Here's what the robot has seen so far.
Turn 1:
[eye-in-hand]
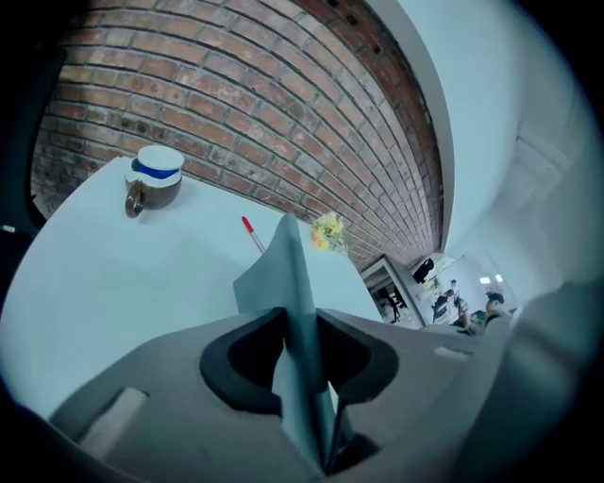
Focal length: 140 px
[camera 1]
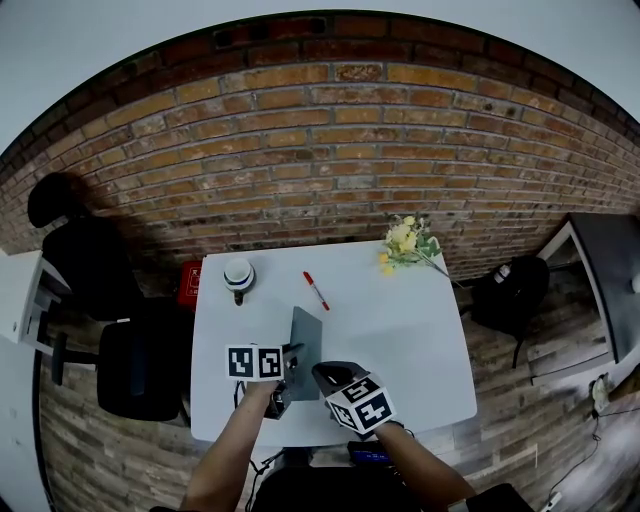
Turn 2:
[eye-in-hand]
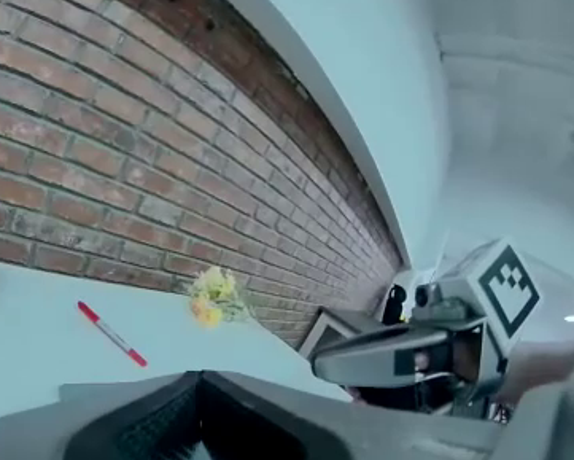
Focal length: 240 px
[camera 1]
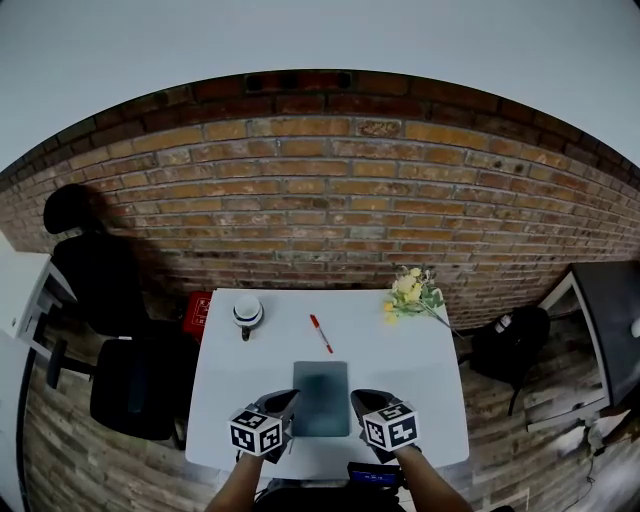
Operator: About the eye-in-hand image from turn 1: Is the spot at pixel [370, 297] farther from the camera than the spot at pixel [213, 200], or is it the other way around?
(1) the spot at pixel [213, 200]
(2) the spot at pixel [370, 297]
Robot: (2) the spot at pixel [370, 297]
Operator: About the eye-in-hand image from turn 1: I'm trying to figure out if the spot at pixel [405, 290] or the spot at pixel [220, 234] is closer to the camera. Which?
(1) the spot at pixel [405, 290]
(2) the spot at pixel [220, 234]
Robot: (2) the spot at pixel [220, 234]
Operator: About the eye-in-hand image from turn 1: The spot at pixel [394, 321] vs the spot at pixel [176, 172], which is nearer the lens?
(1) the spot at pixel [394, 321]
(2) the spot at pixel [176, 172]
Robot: (2) the spot at pixel [176, 172]
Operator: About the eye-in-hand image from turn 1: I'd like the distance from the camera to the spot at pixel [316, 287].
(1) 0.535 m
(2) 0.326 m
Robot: (2) 0.326 m
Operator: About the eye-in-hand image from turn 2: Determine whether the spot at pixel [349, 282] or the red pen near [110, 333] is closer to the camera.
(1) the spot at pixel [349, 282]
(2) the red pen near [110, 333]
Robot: (2) the red pen near [110, 333]
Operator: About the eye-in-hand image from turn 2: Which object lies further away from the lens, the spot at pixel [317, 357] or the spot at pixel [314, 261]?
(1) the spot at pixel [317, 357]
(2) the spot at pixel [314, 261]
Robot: (2) the spot at pixel [314, 261]
